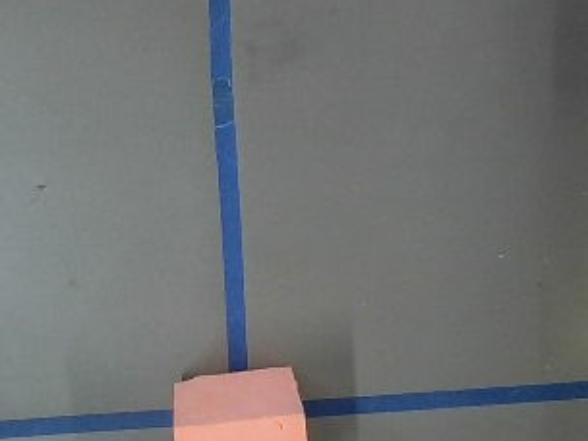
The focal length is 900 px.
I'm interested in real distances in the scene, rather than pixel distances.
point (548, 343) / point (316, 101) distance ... 18 centimetres.
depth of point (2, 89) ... 42 centimetres.
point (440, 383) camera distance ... 48 centimetres.
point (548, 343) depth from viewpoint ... 48 centimetres.
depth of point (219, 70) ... 43 centimetres.
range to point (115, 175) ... 44 centimetres.
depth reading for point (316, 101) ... 44 centimetres.
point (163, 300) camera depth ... 46 centimetres.
